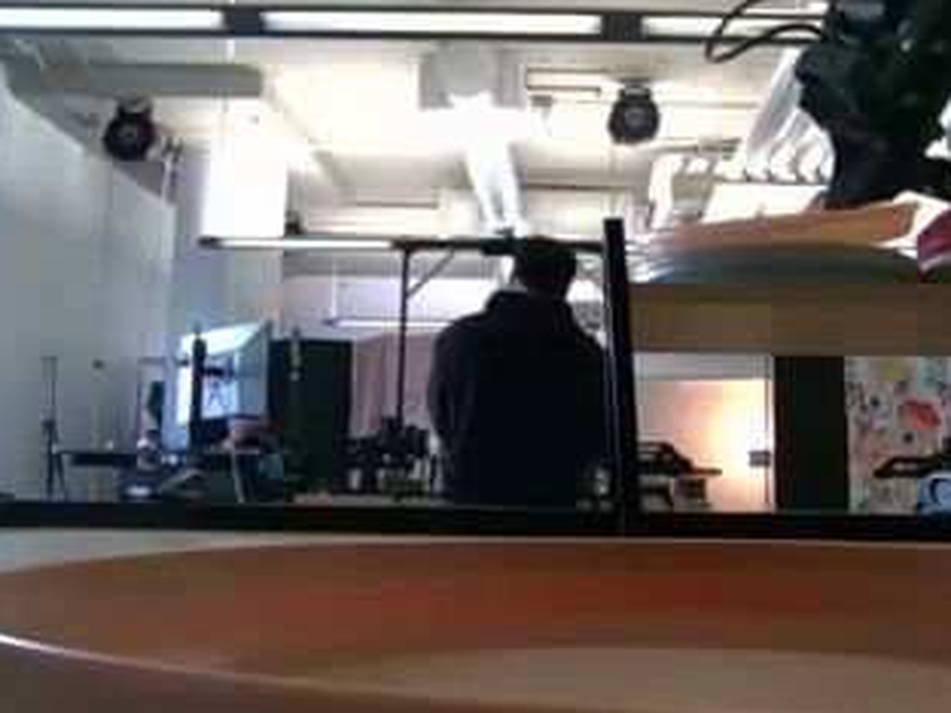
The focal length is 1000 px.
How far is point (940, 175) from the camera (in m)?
0.758
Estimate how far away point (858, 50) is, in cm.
63.9
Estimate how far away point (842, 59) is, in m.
0.641
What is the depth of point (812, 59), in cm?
65.9
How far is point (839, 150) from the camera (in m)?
0.712
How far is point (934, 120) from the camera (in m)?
0.697
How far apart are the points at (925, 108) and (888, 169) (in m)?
0.047
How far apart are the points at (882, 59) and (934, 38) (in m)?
0.038
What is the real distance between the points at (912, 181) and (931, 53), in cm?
8.7
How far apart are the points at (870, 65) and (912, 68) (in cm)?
6.9
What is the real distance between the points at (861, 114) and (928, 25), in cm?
7.7
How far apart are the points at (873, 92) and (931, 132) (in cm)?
7.8
